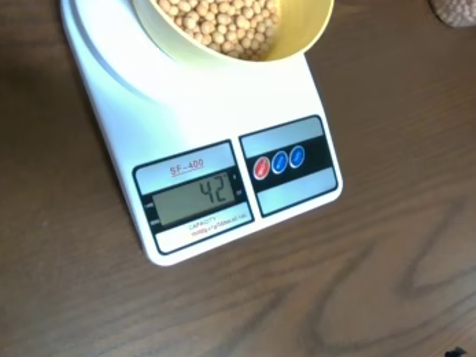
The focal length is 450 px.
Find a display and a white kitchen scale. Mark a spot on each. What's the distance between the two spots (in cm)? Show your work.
Display: at (205, 194), depth ~ 27.9 cm
White kitchen scale: at (217, 135), depth ~ 28.2 cm
Difference across the image ~ 3.8 cm
Depth difference = 28.2 - 27.9 = 0.3 cm
Total distance = sqrt(difference across the image**2 + depth difference**2) = sqrt(3.8**2 + 0.3**2) = 3.8 cm
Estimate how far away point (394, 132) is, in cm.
36.9
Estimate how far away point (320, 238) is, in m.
0.330
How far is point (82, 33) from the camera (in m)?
0.249
